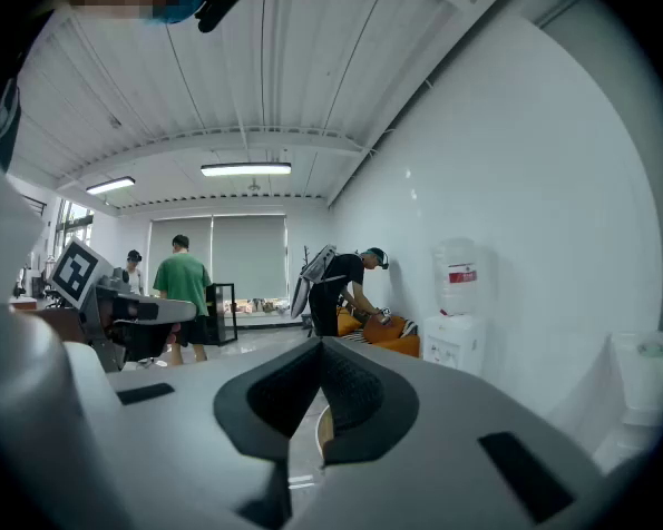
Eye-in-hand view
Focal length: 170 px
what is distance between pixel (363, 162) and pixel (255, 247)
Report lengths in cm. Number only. 275.2
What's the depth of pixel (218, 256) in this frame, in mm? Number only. 3255
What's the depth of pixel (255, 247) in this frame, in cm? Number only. 347.8
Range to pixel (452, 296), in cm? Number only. 86.6
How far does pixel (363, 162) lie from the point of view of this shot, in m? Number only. 2.221
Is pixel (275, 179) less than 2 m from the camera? no
